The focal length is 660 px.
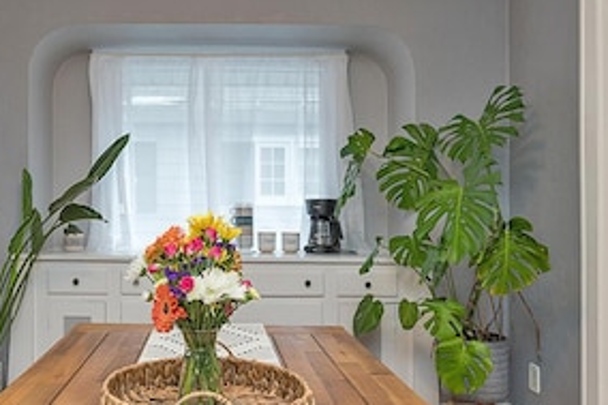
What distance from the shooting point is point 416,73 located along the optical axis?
3700 mm

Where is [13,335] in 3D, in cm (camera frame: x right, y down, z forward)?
(-157, 72, 342)

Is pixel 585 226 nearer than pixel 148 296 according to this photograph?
No

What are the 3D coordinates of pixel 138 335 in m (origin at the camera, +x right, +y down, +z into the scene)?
(-0.53, 0.42, 2.04)

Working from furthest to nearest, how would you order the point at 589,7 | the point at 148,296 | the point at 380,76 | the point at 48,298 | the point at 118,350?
the point at 380,76, the point at 48,298, the point at 589,7, the point at 118,350, the point at 148,296

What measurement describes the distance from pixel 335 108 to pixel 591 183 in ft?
5.43

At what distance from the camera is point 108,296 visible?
348 cm

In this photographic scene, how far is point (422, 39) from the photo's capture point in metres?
3.71

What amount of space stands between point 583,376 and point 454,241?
798 mm

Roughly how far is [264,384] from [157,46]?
3.02 m

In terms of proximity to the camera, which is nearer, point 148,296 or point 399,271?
point 148,296

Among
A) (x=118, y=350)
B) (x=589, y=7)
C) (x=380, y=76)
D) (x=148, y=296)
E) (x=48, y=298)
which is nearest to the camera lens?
(x=148, y=296)

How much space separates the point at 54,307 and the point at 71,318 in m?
0.11

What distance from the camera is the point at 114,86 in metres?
3.98

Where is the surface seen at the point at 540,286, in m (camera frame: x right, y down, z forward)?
(1.14, 0.41, 3.35)

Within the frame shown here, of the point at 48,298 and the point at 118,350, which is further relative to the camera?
the point at 48,298

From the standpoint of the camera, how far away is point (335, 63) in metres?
4.13

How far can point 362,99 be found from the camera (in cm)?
424

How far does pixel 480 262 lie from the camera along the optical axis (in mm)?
3082

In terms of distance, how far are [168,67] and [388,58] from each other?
133cm

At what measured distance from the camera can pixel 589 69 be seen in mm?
2914

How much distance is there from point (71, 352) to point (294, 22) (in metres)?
2.39

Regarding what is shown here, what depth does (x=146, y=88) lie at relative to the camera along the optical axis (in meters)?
4.06
